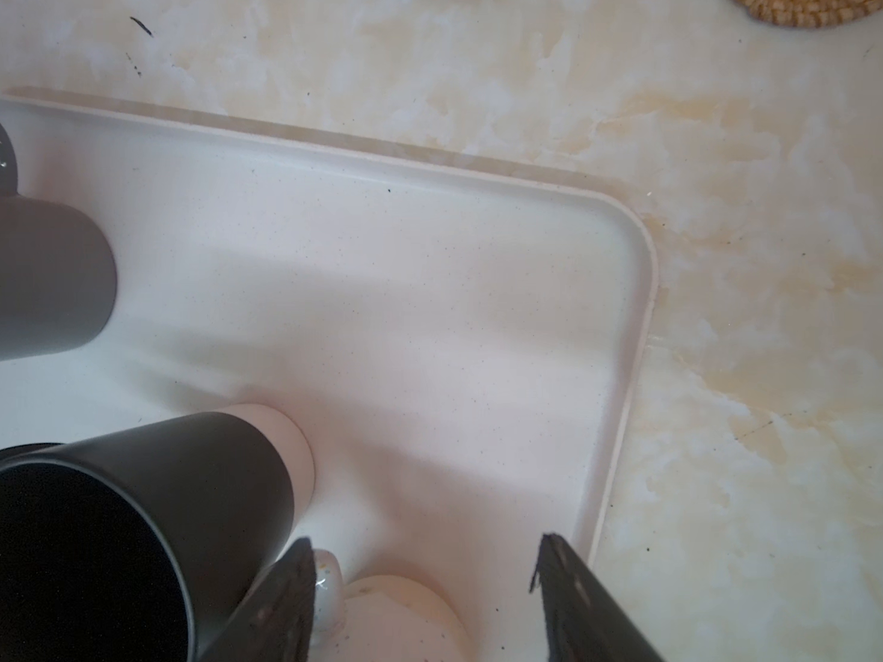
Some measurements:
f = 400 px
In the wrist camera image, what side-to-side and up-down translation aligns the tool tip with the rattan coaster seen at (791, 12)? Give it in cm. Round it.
Right by 15 centimetres, up by 12 centimetres

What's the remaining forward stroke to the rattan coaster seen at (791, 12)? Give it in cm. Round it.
14 centimetres

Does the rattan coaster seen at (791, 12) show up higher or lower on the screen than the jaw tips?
Higher

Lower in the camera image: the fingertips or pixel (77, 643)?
Pixel (77, 643)

